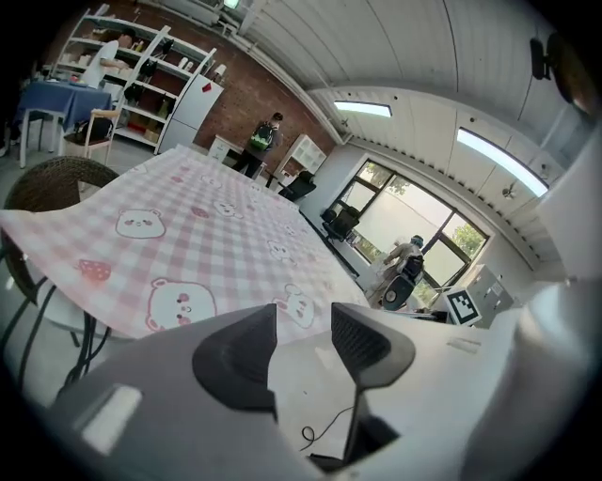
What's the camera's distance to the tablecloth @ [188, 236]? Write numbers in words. Twenty centimetres.
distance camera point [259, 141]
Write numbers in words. Two hundred eight centimetres.
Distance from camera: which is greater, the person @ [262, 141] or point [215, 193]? The person @ [262, 141].
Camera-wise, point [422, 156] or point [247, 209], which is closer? Point [247, 209].
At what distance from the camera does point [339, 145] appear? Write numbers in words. Three hundred ninety-two centimetres.
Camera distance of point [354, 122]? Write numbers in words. Two hundred eighty-four centimetres.
